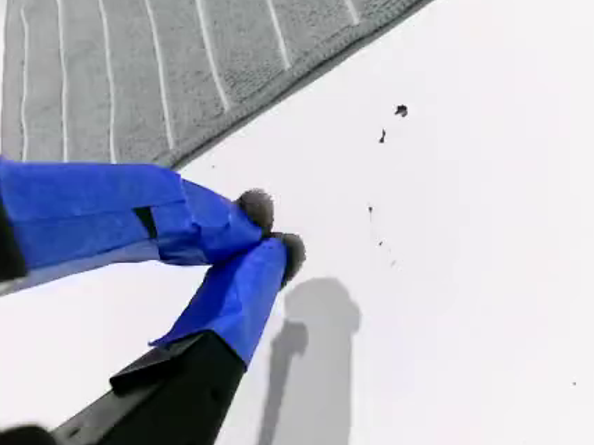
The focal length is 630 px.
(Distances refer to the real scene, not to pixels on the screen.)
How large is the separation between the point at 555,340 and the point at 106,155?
175 millimetres

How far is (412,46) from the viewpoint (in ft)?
0.545

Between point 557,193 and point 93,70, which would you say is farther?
point 93,70

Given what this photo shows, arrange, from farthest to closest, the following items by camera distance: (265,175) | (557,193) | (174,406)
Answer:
(265,175) > (557,193) > (174,406)

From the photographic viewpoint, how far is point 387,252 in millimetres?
154

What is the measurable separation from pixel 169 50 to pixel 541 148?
0.150 m

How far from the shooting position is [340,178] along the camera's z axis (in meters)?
0.169

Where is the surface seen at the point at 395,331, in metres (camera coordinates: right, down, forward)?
(0.023, 0.025, 0.147)

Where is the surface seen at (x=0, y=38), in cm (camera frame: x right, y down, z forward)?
(-15.7, -9.8, 33.9)

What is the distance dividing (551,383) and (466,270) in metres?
0.029

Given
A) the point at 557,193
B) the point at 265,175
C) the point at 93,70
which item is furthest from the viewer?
the point at 93,70

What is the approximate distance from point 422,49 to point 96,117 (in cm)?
14.3

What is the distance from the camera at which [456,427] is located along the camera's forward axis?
0.435 ft

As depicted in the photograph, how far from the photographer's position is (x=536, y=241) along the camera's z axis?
0.132 m

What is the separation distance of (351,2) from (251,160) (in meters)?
0.056

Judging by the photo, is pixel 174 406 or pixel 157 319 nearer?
pixel 174 406

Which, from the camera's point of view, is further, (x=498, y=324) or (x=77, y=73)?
(x=77, y=73)

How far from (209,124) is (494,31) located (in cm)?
9.7

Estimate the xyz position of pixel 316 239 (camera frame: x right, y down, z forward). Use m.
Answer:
(0.005, 0.005, 0.168)

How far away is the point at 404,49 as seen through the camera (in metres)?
0.168

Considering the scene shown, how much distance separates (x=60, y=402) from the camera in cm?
21.3

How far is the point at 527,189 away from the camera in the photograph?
13.6 cm

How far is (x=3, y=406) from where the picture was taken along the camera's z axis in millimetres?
233
